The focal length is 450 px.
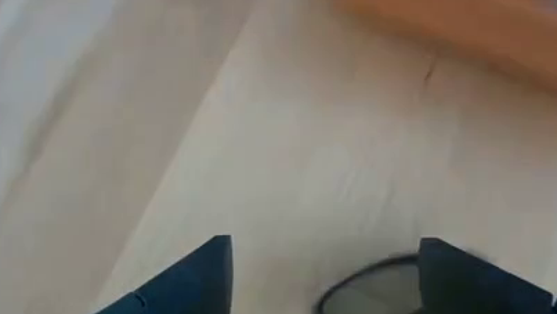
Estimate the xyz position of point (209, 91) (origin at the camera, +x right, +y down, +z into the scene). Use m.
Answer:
(-0.027, -0.025, 0.173)

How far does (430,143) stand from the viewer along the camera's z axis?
17.0 centimetres

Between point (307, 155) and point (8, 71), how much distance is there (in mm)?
120

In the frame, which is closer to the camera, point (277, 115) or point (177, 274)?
point (177, 274)

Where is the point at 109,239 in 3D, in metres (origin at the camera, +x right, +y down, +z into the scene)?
(-0.061, 0.030, 0.158)

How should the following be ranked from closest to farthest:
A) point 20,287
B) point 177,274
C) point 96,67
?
1. point 177,274
2. point 20,287
3. point 96,67

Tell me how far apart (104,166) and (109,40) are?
5.0 cm

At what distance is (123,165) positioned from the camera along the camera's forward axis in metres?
0.165

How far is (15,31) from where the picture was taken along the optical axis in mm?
176

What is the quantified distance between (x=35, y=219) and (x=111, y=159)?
0.034 metres

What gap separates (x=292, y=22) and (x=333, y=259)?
0.093 metres

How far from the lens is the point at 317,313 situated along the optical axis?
154mm

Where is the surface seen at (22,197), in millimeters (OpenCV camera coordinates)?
(-94, 15, 161)

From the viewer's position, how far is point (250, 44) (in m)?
0.178

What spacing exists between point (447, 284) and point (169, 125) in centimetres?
11.6

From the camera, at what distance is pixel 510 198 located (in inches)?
6.55

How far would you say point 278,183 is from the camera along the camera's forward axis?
0.541 ft

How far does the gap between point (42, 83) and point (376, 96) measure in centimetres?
12.9

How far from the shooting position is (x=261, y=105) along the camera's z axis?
17.2 centimetres

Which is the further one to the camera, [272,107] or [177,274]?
[272,107]

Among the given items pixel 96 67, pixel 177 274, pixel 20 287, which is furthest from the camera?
pixel 96 67

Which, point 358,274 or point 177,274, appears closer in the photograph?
point 177,274

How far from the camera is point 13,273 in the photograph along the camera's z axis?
0.154 metres
